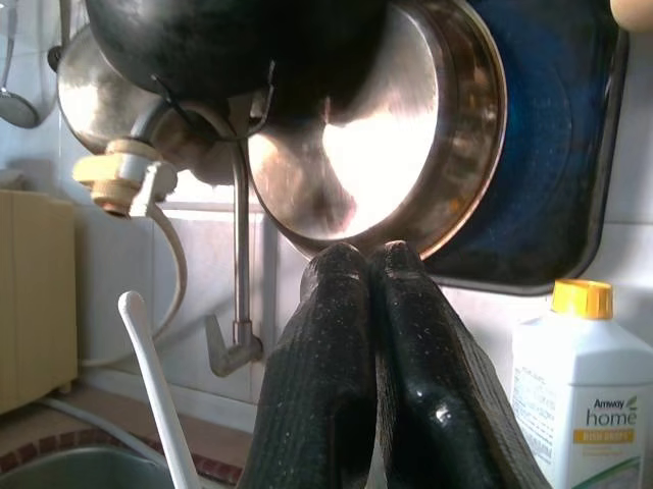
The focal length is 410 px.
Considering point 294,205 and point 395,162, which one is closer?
point 395,162

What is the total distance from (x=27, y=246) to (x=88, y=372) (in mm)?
211

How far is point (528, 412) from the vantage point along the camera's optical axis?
32.2cm

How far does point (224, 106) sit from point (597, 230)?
361mm

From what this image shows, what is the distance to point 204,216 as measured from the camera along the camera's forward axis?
1.725 ft

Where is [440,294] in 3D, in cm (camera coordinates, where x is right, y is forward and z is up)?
(2.0, 7.3, -1.0)

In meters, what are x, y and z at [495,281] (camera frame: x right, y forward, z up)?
(0.150, 0.363, -0.036)

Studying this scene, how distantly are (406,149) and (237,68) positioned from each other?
148 mm

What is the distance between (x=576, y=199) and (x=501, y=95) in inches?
4.05

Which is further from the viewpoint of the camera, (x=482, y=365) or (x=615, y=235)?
(x=615, y=235)

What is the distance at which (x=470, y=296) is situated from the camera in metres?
0.406

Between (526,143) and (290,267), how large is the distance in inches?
10.91

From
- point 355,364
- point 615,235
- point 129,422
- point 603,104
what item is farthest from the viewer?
point 129,422

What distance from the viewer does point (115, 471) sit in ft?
1.537

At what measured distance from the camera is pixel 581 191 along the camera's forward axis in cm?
32.4

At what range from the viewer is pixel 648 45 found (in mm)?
342

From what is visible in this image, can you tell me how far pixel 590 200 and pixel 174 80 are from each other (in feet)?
1.150

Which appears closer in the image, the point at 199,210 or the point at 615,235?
the point at 615,235

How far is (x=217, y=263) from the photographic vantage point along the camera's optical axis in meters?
0.517

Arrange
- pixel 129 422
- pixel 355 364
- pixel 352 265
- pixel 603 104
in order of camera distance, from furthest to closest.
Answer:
1. pixel 129 422
2. pixel 603 104
3. pixel 352 265
4. pixel 355 364

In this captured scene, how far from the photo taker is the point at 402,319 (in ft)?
0.216

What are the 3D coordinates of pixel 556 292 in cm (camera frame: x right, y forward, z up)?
(18.4, 32.6, -4.2)

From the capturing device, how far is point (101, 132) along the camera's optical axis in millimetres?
422
